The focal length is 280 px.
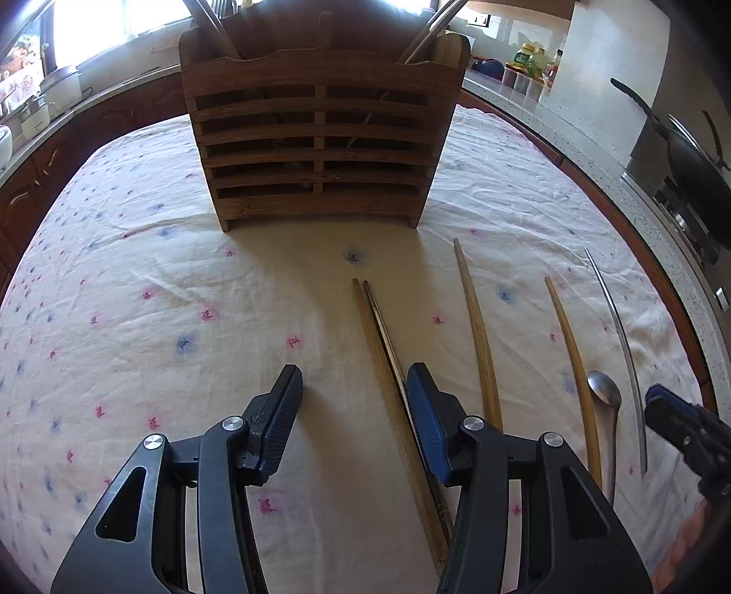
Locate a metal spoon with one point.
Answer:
(607, 387)

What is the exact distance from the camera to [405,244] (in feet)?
0.603

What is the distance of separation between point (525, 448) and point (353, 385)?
8.1 cm

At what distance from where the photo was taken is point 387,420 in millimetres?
118

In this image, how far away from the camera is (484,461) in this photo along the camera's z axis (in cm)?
6.0

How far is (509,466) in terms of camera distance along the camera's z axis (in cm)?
6.0

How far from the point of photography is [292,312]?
0.146m

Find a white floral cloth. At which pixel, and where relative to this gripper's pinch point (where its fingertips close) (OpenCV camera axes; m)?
(137, 297), offset (-0.133, -0.036, 0.009)

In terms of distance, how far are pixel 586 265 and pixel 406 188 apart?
0.198 m

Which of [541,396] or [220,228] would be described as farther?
[220,228]

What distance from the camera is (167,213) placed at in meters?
0.185

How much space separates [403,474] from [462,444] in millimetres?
48

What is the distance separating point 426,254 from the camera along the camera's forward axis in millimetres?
180

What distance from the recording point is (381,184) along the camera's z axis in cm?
17.2

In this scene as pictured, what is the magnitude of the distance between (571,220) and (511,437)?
0.304 metres

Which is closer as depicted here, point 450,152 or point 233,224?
point 233,224

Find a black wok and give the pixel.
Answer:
(695,160)

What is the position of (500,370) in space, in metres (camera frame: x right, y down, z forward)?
(0.082, 0.039, 0.137)

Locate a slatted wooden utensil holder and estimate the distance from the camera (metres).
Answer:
(320,137), 0.136 metres

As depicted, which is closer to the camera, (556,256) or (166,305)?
(166,305)

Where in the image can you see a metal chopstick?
[626, 346]

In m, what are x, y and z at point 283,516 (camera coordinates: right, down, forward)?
(-0.028, 0.089, 0.089)
